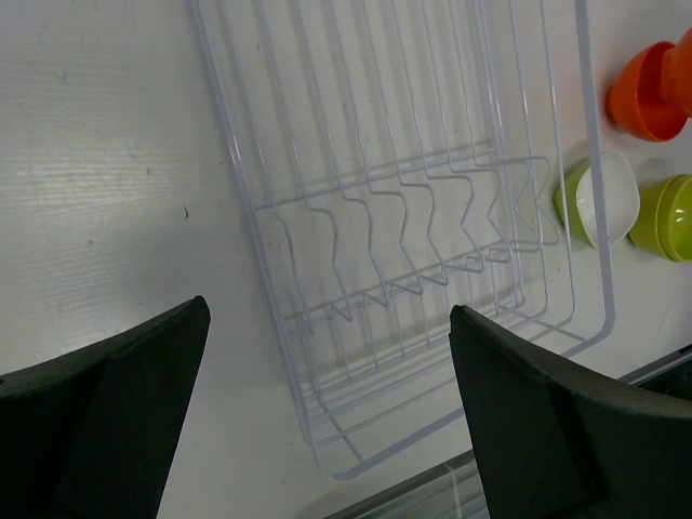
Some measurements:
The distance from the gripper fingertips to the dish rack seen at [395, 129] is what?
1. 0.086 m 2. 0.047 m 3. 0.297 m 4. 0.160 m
3.
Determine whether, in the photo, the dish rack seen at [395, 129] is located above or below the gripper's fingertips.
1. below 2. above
2.
